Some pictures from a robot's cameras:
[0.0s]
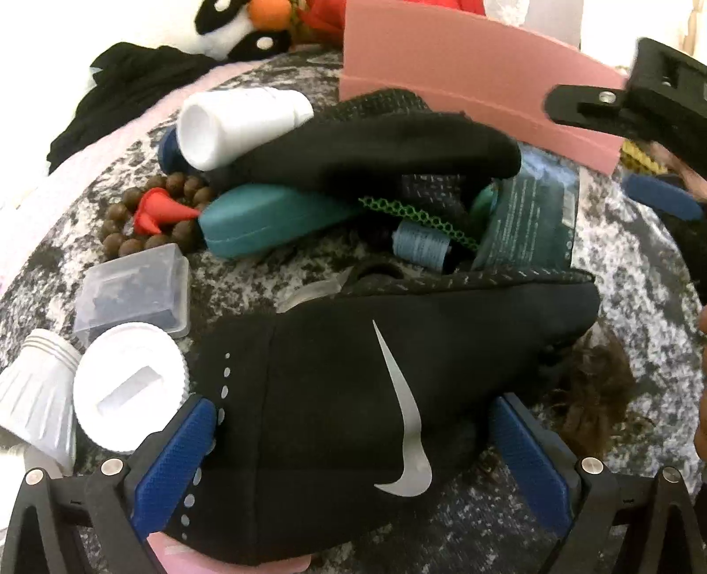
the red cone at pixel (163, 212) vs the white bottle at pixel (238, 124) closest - The white bottle.
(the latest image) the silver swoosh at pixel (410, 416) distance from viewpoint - 10 cm.
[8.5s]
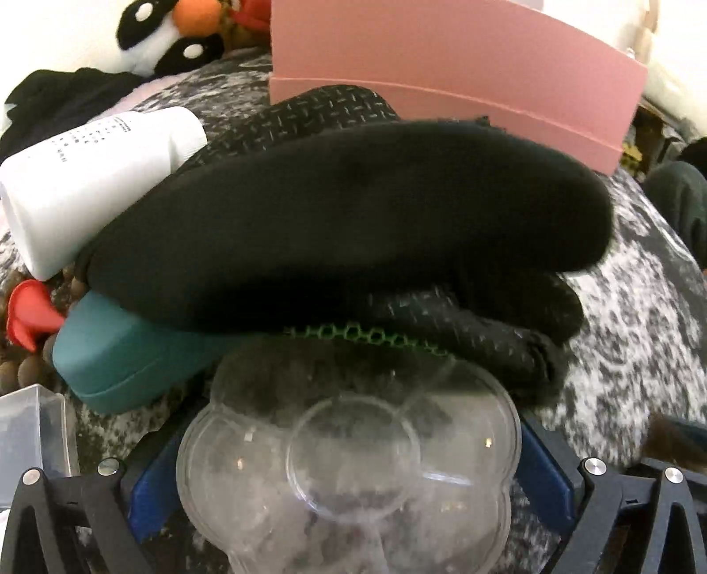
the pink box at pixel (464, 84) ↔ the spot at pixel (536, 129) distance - 8 cm.
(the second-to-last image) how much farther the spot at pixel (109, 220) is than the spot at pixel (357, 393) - 5 cm.
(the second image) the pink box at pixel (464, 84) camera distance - 18 cm.
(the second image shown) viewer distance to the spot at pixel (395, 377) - 10 cm.
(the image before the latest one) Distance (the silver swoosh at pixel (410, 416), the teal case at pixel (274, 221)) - 10 cm.
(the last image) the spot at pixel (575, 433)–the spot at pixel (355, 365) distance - 12 cm.
